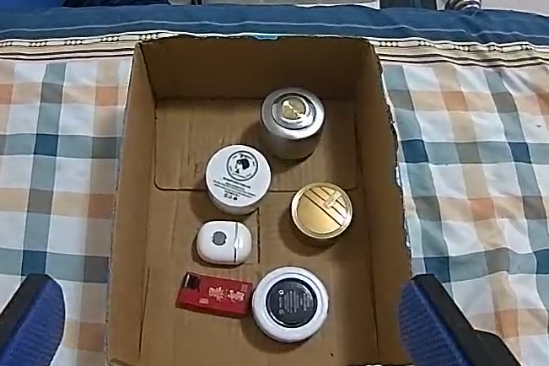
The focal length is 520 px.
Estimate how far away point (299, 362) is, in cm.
47.4
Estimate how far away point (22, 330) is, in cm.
9.1
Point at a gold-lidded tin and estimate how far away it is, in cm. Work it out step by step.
Pixel: (320, 213)
Edges: (290, 212), (352, 212)
Size in pixels = 352 - 290 = 62 px
Actual size ≈ 6.5 cm
Distance from the camera = focal length * actual size / size in pixels = 520 * 6.5 / 62 = 54.5 cm
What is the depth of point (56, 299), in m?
0.111
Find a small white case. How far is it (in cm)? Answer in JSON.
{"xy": [223, 240], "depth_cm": 52.1}
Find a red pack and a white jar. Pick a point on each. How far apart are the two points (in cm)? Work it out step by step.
Red pack: pixel (215, 294), depth ≈ 50.2 cm
White jar: pixel (237, 180), depth ≈ 53.6 cm
Offset in the image plane ≈ 11.5 cm
Depth offset = 53.6 - 50.2 = 3.4 cm
Straight-line distance = sqrt(offset in the image plane^2 + depth offset^2) = sqrt(11.5^2 + 3.4^2) = 12.0 cm
